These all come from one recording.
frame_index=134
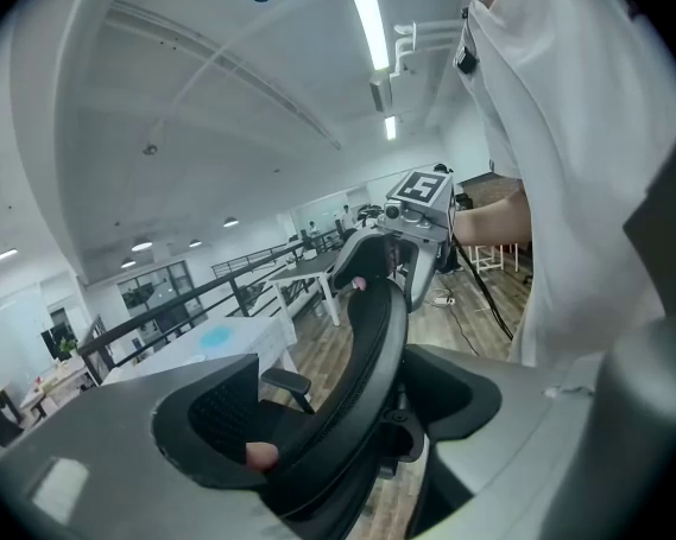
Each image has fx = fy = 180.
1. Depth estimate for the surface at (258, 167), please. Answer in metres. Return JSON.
{"answer_m": 4.26}
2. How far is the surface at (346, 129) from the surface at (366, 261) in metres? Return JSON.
{"answer_m": 4.65}
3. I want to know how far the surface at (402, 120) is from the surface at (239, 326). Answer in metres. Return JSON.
{"answer_m": 4.27}
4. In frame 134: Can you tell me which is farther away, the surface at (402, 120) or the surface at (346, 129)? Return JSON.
{"answer": "surface at (346, 129)"}
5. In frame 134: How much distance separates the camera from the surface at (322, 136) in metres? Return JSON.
{"answer_m": 3.59}
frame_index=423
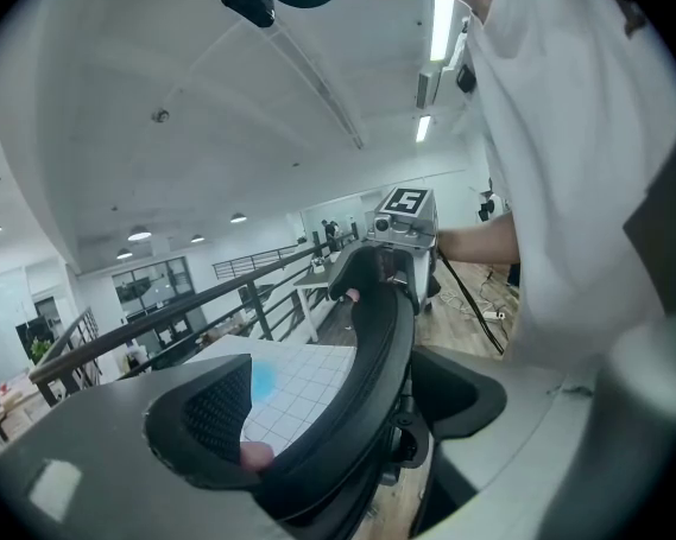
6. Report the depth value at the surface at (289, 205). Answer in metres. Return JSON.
{"answer_m": 5.07}
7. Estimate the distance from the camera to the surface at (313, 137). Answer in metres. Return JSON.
{"answer_m": 3.40}
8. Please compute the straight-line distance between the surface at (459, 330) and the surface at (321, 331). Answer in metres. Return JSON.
{"answer_m": 1.49}
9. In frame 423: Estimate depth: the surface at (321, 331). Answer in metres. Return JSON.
{"answer_m": 2.13}
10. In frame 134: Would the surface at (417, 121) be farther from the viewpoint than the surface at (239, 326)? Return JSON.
{"answer": true}
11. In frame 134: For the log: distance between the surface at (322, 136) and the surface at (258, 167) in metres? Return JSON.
{"answer_m": 2.00}
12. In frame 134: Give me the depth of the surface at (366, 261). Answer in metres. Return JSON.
{"answer_m": 0.25}
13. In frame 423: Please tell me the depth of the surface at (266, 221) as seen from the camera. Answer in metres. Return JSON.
{"answer_m": 5.05}
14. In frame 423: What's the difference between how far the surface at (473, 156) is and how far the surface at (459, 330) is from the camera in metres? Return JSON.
{"answer_m": 1.95}
